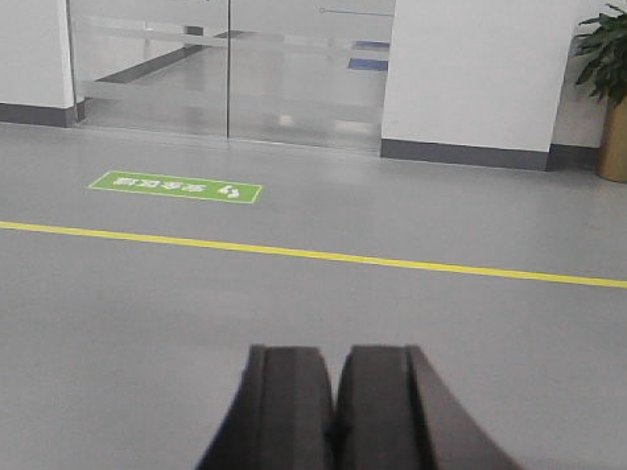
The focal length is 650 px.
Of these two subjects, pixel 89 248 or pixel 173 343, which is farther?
pixel 89 248

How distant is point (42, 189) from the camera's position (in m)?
2.887

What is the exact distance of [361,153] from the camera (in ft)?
12.256

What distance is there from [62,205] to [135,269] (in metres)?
0.700

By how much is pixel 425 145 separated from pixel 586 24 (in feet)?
3.545

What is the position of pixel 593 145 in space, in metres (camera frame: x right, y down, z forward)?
(1.621, -0.516, 3.723)

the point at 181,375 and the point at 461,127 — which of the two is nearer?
the point at 181,375

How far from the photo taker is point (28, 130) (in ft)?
12.268

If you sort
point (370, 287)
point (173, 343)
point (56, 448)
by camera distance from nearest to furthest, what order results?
1. point (56, 448)
2. point (173, 343)
3. point (370, 287)

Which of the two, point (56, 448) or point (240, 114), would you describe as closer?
point (56, 448)

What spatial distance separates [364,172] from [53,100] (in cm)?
186.4

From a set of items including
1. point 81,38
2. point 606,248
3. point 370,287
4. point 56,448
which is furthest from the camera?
point 81,38

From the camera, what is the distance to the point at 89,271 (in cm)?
219.6

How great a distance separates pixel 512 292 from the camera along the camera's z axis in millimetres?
2229

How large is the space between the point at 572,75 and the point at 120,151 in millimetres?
2508

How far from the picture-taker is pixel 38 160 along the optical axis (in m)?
3.252

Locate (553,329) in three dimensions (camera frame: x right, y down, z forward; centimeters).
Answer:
(74.5, 29.3, 201.0)

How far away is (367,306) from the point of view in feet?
6.812

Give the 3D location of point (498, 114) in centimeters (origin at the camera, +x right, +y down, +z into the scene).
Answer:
(102.6, -67.0, 356.6)

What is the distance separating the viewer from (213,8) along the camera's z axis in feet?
11.785

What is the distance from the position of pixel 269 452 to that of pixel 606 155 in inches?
152.11

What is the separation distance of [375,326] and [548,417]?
55.7cm

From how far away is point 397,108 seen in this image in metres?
3.617
